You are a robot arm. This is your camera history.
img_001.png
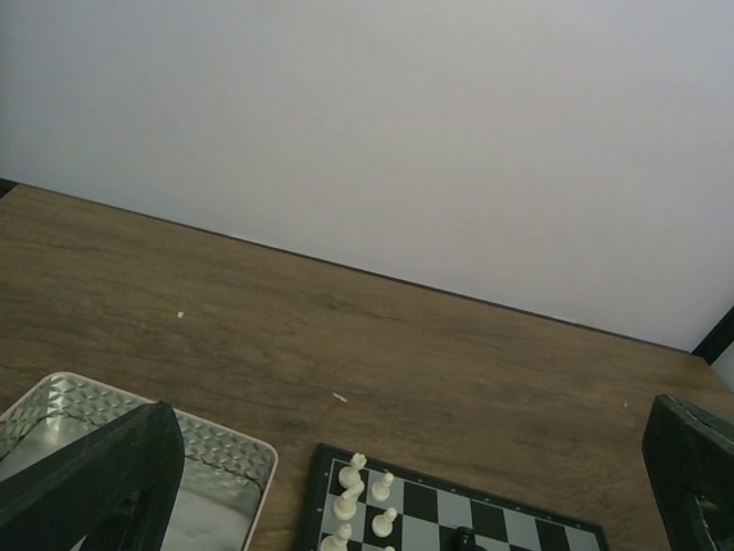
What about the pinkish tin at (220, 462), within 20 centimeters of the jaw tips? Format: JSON {"answer": false}
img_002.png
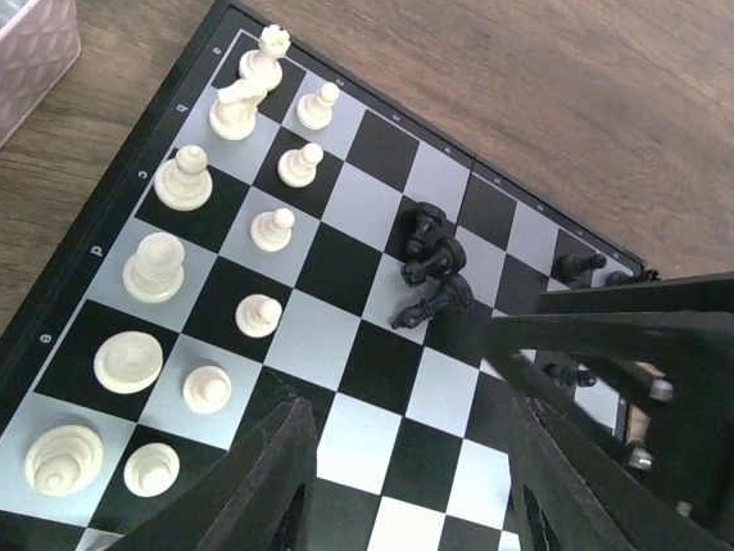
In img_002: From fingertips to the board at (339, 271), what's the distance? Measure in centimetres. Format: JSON {"answer_cm": 12.5}
